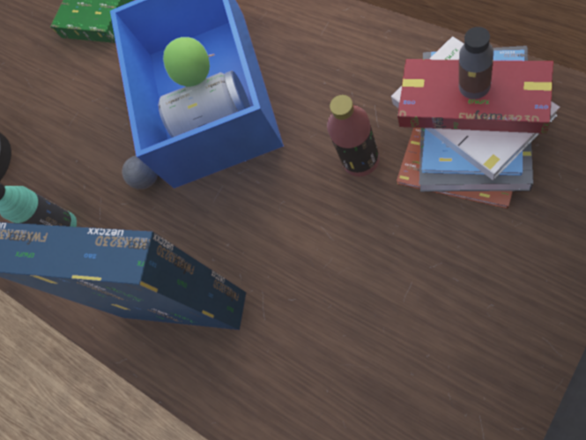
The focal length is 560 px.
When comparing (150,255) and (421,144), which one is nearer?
(150,255)

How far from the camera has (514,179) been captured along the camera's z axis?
763 mm

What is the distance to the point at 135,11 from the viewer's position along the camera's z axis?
97.6 cm

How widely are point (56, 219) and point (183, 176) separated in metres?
0.217

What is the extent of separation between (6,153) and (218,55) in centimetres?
43.2

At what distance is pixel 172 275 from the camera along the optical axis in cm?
64.1

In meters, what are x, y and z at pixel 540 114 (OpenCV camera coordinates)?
(0.327, -0.140, 0.718)

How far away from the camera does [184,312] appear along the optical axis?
2.413 feet

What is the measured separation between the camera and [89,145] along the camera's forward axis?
1039mm

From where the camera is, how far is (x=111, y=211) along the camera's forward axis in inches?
38.39

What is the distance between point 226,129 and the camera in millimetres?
844

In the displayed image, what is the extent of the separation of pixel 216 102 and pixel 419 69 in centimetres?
32.1

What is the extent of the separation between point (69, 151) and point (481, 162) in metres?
0.731

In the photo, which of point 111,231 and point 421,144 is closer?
point 111,231

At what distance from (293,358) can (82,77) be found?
69.3cm

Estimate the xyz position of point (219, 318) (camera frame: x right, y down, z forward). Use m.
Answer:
(-0.099, 0.135, 0.768)

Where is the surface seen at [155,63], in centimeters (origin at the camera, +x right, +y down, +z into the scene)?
(-25.6, -29.2, 106.1)

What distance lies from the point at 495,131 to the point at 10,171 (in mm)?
862

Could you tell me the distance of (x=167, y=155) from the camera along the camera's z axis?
867 millimetres

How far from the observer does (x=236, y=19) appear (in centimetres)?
92.6
